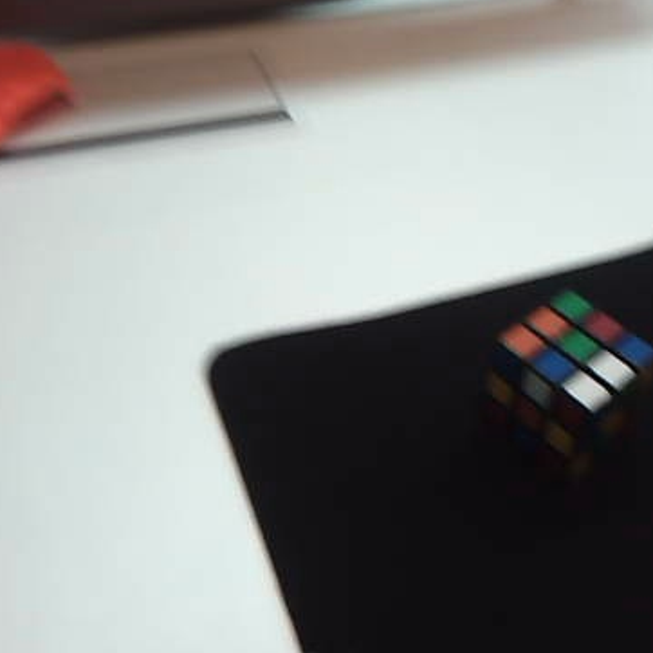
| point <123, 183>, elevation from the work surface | 0.0 inches. |
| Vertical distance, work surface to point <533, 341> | 2.4 inches. |
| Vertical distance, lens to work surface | 13.4 inches. |
